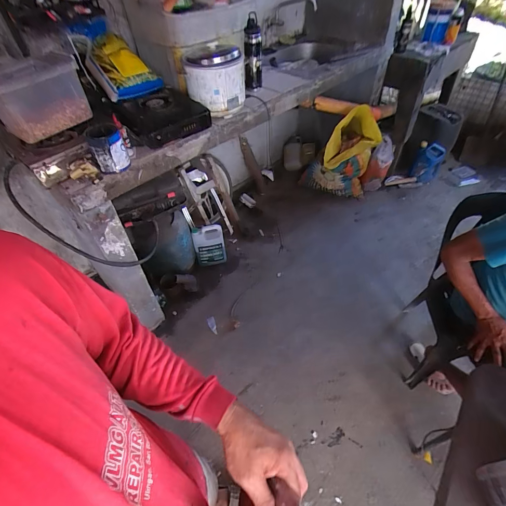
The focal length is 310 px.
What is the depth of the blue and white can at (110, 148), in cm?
99.2
